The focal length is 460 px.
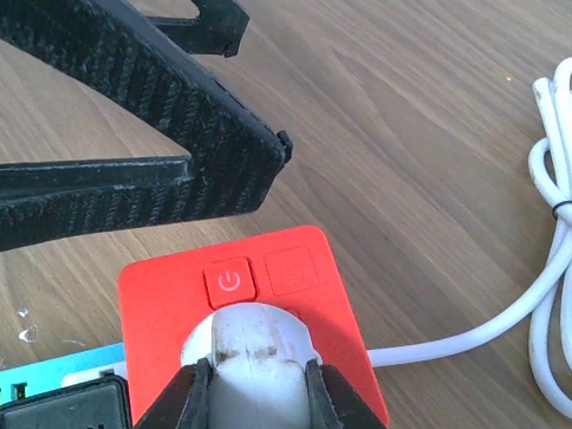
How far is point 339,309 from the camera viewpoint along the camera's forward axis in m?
0.117

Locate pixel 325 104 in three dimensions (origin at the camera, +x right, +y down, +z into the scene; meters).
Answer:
(0.022, -0.061, 0.264)

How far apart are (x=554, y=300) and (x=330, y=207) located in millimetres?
110

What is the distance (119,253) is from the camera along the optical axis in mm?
216

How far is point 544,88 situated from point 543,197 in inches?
2.14

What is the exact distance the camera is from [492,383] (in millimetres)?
198

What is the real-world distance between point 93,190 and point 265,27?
24.7 centimetres

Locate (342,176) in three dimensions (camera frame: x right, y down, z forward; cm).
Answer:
(2.9, -1.9, 24.2)

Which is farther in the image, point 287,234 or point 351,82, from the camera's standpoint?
point 351,82

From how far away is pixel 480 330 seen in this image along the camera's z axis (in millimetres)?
199

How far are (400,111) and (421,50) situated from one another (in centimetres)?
5.1

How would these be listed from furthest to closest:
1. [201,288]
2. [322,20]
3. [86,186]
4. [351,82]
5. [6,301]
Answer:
[322,20] → [351,82] → [6,301] → [201,288] → [86,186]

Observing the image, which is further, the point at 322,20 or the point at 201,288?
the point at 322,20

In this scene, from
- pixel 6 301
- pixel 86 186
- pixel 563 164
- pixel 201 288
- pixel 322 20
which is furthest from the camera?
pixel 322 20

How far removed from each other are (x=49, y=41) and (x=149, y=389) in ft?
0.266

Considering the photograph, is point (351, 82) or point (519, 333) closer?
point (519, 333)

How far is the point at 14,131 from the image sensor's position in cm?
24.5

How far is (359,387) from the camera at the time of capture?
10.9cm

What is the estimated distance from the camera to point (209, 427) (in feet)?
0.219

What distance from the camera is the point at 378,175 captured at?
9.59 inches

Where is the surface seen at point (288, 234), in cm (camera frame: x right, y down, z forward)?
(0.1, 0.6, 12.5)

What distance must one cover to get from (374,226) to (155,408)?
17.4 cm

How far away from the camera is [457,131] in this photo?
0.850 ft
